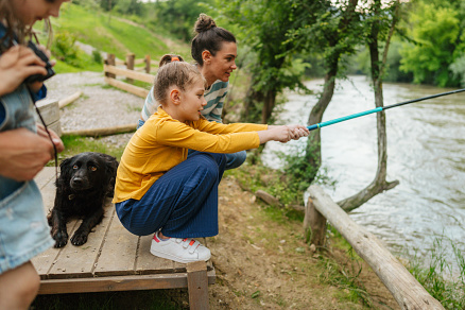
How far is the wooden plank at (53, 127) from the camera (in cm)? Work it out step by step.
Endpoints: (58, 120), (58, 136)
Real span ≈ 21.4 cm
Span in the image = 136 - 120 = 16 px
Focal length ≈ 380 px
Depth = focal length · real span / span in the image = 380 · 21.4 / 16 = 508.2 cm
